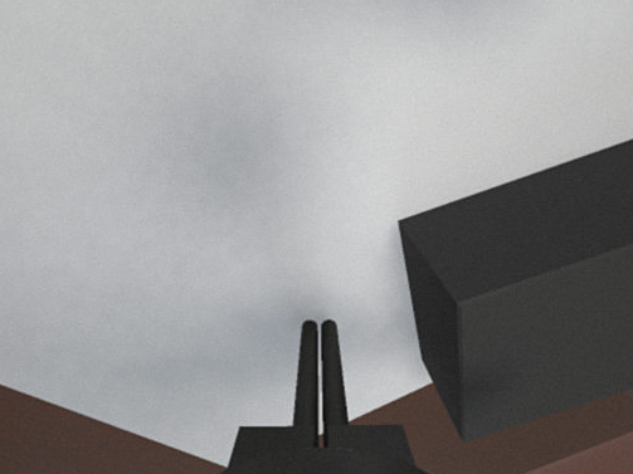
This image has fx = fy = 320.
farther from viewpoint the spot at pixel [293, 365] vs the box at [530, 292] ... the spot at pixel [293, 365]
the spot at pixel [505, 76] compared to the spot at pixel [269, 413], nearer ... the spot at pixel [505, 76]
estimated 3D distance, the spot at pixel [106, 473] to the spot at pixel [468, 325] ... 236 cm
measured depth of the spot at pixel [437, 428] ... 211 cm
